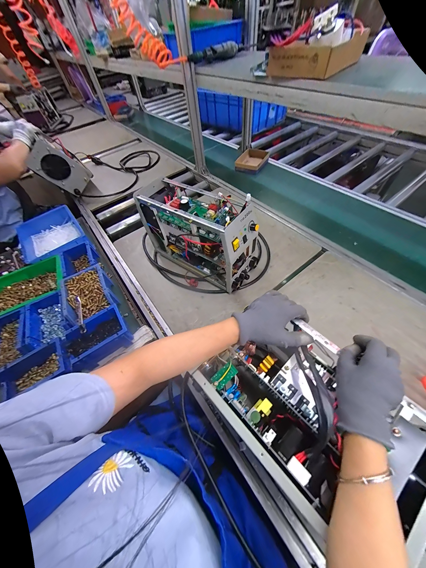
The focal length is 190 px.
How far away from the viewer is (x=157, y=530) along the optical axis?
175 millimetres

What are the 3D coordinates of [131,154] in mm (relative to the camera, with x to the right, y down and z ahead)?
(-569, -896, 1332)

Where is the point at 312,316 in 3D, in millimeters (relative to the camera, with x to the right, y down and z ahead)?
(286, 95, 553)

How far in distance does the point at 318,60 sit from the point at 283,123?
1227mm

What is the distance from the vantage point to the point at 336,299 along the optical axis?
57.8cm

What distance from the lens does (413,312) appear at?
0.53 meters

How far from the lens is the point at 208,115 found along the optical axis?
4.733 ft

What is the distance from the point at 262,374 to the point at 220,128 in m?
1.76

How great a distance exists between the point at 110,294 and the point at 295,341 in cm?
50.6

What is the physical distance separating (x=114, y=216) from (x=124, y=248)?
319 millimetres

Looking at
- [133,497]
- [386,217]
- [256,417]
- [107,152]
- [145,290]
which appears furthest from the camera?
[107,152]

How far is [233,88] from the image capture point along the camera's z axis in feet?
2.20

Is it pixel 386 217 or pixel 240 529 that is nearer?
pixel 240 529

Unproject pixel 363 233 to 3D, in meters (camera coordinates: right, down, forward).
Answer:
(0.569, -0.190, 0.724)

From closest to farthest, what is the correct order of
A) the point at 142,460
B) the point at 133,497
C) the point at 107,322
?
the point at 133,497 → the point at 142,460 → the point at 107,322

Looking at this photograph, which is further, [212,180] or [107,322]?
[212,180]

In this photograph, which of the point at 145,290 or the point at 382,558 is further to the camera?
the point at 145,290

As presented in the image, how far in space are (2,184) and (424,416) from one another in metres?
1.53

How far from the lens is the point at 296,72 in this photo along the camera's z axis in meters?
0.52

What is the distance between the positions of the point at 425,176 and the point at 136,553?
1.53m

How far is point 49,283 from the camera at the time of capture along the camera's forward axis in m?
0.67

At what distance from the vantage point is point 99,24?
4.543ft

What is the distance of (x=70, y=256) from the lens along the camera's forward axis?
2.314ft
